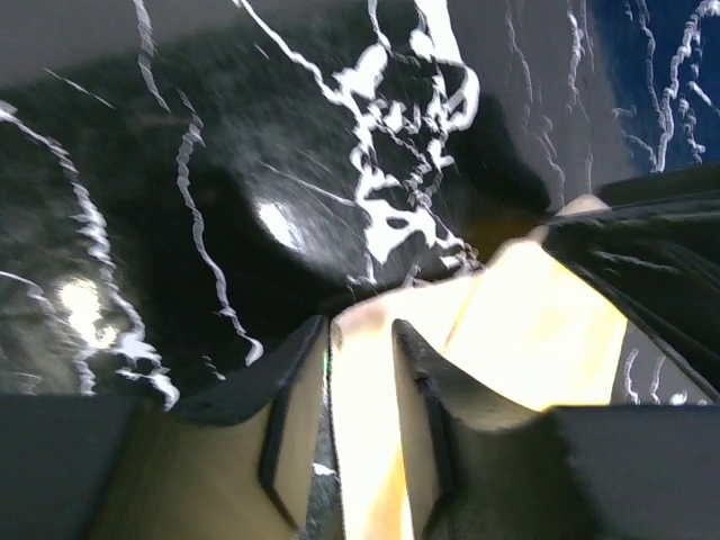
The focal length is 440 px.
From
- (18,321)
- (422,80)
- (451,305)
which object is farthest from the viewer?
(451,305)

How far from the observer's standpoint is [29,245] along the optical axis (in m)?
0.11

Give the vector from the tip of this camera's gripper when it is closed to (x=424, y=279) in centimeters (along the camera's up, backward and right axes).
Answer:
(1.7, -1.7, 2.6)

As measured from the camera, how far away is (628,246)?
129 mm

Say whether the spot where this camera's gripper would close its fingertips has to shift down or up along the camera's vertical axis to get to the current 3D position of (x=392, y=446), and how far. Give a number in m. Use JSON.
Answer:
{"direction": "down", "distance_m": 0.048}

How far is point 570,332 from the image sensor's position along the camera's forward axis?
196 mm

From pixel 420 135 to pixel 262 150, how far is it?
2.16 inches

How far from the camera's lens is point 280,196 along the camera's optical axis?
137 millimetres

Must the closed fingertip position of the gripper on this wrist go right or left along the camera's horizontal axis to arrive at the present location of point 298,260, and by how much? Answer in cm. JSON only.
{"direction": "left", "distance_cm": 1.9}

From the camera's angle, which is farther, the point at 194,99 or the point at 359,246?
the point at 359,246

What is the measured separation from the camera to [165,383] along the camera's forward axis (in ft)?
0.45

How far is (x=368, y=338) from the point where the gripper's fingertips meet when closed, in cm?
1.1

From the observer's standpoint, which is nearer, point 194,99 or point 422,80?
point 194,99

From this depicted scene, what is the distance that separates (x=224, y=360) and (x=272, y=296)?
0.03 metres

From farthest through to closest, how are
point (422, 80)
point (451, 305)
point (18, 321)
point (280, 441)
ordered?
point (451, 305)
point (422, 80)
point (18, 321)
point (280, 441)

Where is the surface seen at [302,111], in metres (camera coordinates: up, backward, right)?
(0.050, -0.133, -0.018)

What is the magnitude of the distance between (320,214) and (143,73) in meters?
0.06

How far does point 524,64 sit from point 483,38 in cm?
2.1

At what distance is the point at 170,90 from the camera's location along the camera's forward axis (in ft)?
0.39

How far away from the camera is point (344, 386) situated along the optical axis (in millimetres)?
159

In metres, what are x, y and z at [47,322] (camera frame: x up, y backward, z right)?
(-0.013, -0.119, -0.086)

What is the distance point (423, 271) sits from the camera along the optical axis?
16.5 cm

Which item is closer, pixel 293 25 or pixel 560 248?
pixel 293 25

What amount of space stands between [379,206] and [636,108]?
0.13 metres

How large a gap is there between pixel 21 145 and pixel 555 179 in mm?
180

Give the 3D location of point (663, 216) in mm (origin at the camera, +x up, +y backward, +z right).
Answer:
(16, -118, 82)

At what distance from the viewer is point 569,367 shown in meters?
0.20
